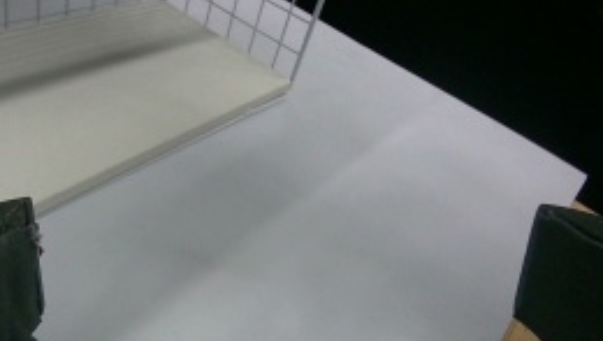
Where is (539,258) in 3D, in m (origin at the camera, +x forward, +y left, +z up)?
(0.089, -0.039, -0.015)

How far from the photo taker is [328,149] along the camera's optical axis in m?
0.384

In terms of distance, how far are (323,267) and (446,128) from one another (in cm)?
23.6

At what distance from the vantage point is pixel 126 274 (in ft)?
0.774

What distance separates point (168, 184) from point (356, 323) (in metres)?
0.133

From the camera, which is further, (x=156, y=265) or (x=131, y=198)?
(x=131, y=198)

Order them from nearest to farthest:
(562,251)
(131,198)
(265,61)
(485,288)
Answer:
1. (562,251)
2. (131,198)
3. (485,288)
4. (265,61)

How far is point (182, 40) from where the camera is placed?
15.91 inches

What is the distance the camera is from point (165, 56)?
0.377 metres

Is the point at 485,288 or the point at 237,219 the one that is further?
the point at 485,288

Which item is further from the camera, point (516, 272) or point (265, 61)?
point (265, 61)

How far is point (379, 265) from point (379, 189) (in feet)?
0.244

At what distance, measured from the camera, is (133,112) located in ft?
1.028

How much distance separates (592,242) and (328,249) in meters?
0.225

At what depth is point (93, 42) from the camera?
1.171 ft

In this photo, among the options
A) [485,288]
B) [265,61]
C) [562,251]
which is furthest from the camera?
[265,61]

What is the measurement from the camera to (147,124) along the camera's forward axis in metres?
0.309

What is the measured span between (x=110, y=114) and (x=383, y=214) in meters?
0.190

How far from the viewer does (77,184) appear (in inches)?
9.97

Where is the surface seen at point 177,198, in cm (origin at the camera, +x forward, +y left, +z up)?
(28.8, 7.3, -1.6)

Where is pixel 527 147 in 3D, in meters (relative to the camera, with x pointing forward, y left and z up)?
(0.497, -0.205, 0.020)

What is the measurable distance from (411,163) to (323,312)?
17.9 cm

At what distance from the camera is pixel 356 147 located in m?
0.399
